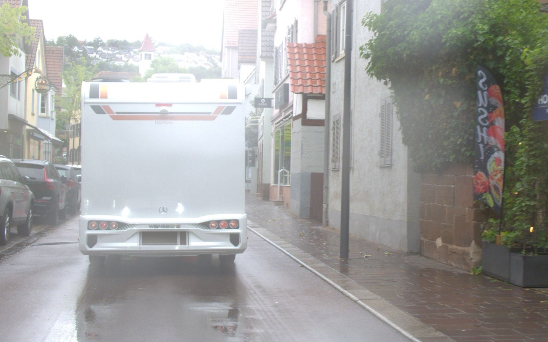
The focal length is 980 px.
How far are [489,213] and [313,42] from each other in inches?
725

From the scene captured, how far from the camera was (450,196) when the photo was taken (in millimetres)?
14366

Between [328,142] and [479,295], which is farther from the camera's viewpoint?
[328,142]

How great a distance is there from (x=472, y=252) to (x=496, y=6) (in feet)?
11.0

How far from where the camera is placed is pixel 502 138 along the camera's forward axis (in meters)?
12.5

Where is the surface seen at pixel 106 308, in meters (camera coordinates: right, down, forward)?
(-2.16, 1.83, 12.71)

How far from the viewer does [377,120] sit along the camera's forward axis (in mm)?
18886

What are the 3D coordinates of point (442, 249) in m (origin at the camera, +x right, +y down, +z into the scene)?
(2.57, 1.23, 14.70)

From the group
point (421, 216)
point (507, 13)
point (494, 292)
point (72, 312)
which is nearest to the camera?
point (72, 312)

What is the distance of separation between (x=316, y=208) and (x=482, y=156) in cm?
1524

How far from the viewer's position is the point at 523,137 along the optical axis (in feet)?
40.1

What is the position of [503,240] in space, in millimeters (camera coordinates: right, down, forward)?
(2991, 945, 12646)

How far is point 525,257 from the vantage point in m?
11.9

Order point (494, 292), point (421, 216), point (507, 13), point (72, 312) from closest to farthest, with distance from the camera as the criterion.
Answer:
point (72, 312), point (494, 292), point (507, 13), point (421, 216)

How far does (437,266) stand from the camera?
47.3 ft

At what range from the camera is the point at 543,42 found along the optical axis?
40.6 feet

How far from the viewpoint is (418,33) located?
1339 centimetres

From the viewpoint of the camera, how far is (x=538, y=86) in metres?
12.4

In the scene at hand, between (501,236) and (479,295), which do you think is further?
(501,236)

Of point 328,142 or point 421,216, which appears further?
point 328,142

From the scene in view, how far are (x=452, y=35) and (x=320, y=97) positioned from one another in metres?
15.3

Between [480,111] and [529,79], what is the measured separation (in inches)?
33.7

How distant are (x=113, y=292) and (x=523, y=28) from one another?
6304mm
